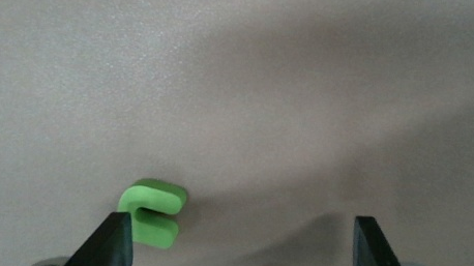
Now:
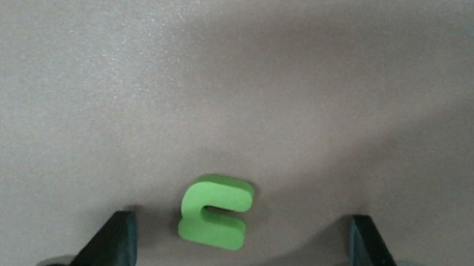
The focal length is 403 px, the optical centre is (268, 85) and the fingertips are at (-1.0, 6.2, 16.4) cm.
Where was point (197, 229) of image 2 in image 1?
[131, 228]
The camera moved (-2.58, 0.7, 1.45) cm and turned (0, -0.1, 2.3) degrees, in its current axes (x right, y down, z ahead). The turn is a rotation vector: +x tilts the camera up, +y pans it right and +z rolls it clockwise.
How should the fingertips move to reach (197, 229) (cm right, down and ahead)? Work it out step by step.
In image 1: (131, 228)
Lens distortion: small
With the camera's turn undone = (131, 228) rotated by (0, 0.1, -2.3) degrees = (138, 233)
Parallax in x = 138 - 197 = -59 px
Pixels from centre = 138 - 268 = -130 px
Depth = (focal length * move right - pixels from centre * move ahead) / parallax = (403 * (-2.58) - (-130) * 1.45) / (-59) = (-1039.74 - (-188.5)) / (-59) = -851.24 / (-59) = 14.4 cm
Right of the camera = (x - centre x) * depth / focal length = (197 - 268) * 14.4 / 403 = -2.5 cm
Down from the camera = (y - centre y) * depth / focal length = (229 - 85) * 14.4 / 403 = 5.1 cm
Offset = (right, down, depth) - fingertips = (-2.5, 5.1, 14.4) - (-1.0, 6.2, 16.4) = (-1.5, -1.1, -2.0) cm
Between the fingers? maybe
